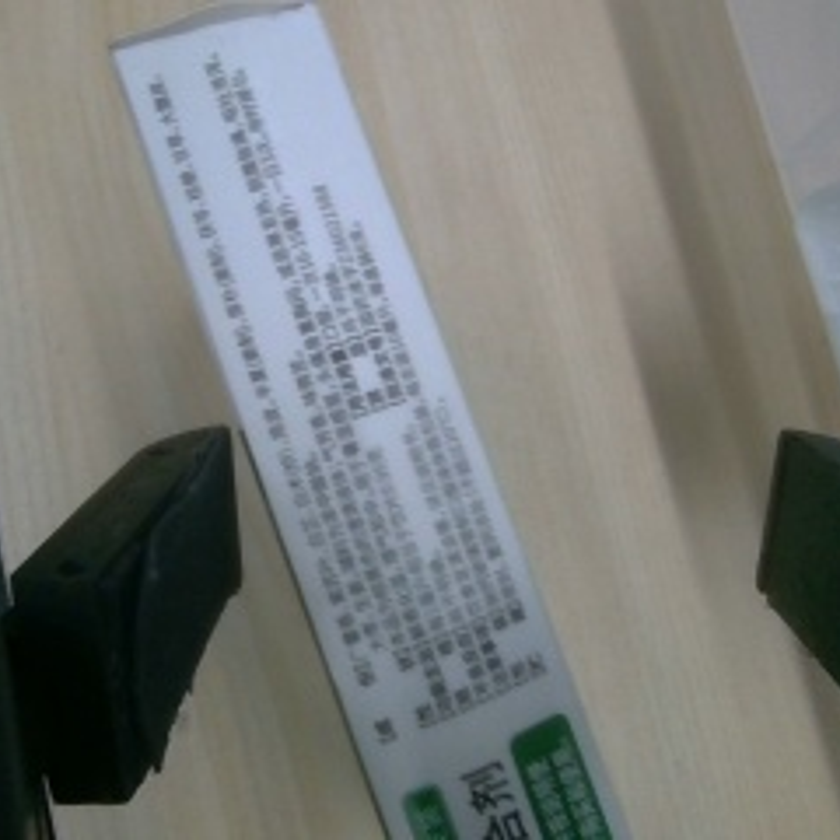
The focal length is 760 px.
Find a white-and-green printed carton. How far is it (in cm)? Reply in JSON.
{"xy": [365, 411], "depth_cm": 9.3}
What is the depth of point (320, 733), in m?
0.177
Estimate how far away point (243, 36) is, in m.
0.096
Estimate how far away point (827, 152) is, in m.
0.215
